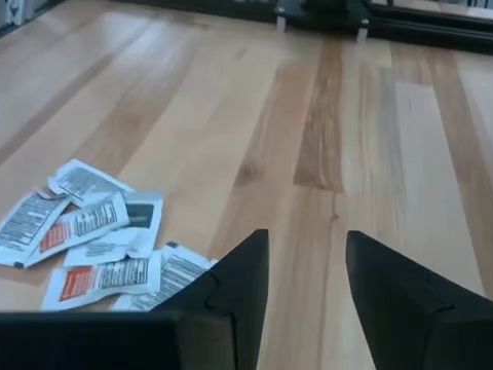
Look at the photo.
Prompt: distance from fingertips to the white packet near [14, 239]? Use a full sentence.
Response: Right now, the white packet near [14, 239] is 19.8 centimetres from the gripper tips.

